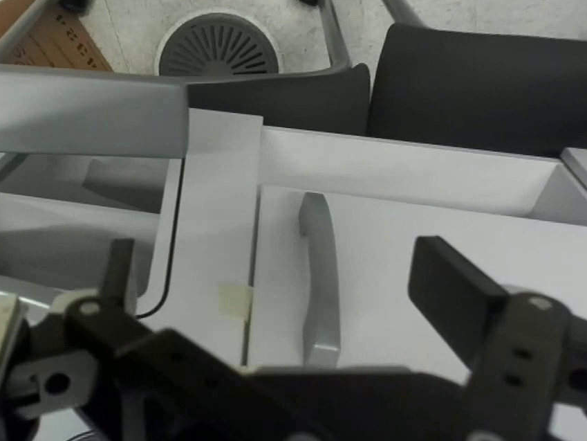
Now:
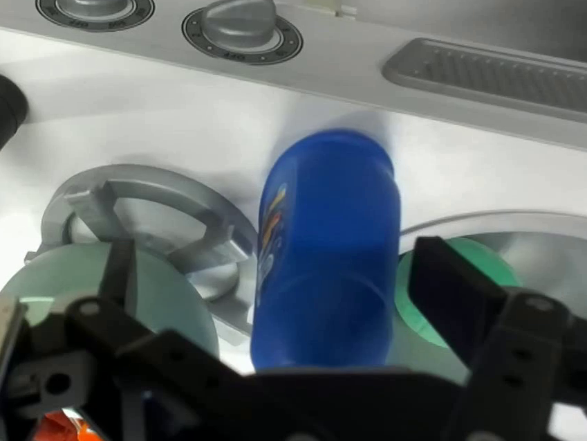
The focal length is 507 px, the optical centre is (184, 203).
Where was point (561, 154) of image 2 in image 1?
out of view
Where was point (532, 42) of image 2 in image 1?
hidden
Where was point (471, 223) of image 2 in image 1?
out of view
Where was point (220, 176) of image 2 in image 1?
out of view
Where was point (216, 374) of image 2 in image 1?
on the gripper
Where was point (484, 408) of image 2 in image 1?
on the gripper
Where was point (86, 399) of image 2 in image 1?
on the gripper
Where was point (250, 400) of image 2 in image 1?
on the gripper
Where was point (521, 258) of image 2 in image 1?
out of view
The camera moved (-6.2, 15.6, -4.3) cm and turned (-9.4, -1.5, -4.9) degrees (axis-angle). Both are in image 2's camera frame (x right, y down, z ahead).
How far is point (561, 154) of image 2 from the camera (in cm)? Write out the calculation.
Match in image 1: out of view, so can't triangulate
Depth ≈ 19.7 cm
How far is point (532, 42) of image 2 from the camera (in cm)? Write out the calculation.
Match in image 1: hidden, so can't triangulate
Depth ≈ 41.9 cm
